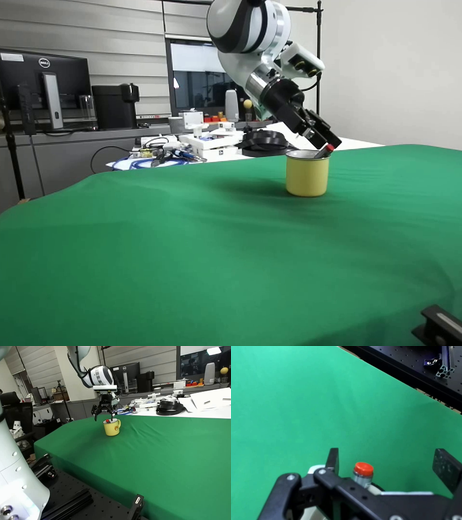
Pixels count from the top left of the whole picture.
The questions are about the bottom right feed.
<question>Is the spot at (442, 469) nearer to the camera than the spot at (357, 507), or the other way round?</question>
<answer>the spot at (357, 507)</answer>
<question>What depth would a depth sensor at the camera report for the spot at (355, 453)?</question>
<answer>0.282 m</answer>
<question>Which one is less deep in the scene, the spot at (283, 501) or the spot at (234, 452)?</question>
<answer>the spot at (283, 501)</answer>
<question>Does the spot at (233, 485) or the spot at (386, 358) sit farther from the camera?</question>
<answer>the spot at (386, 358)</answer>
<question>The spot at (386, 358) is how far from the spot at (234, 452)?</question>
<answer>0.382 m</answer>
<question>What is the distance between the spot at (233, 485) and the spot at (283, 501), measured point to point?</question>
<answer>0.193 m</answer>
<question>How far apart are the spot at (355, 453) and the spot at (357, 507) in real space, point to point?</question>
<answer>0.203 m</answer>
